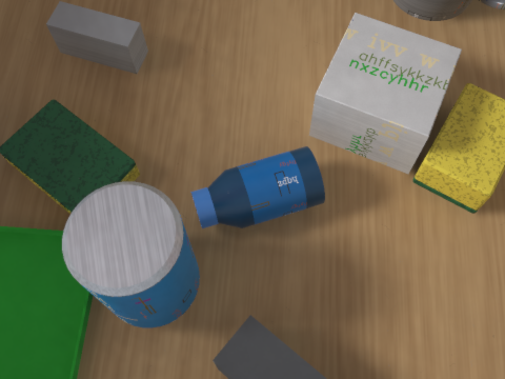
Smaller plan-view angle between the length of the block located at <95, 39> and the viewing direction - 70°
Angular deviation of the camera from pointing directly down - 24°
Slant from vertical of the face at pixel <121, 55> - 0°
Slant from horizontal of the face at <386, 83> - 0°
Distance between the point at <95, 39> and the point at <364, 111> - 240 millimeters
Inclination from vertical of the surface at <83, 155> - 90°
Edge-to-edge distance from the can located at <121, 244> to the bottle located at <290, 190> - 16 millimeters
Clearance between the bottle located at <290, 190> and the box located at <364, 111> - 26 millimeters
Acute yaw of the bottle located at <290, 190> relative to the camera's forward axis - 74°
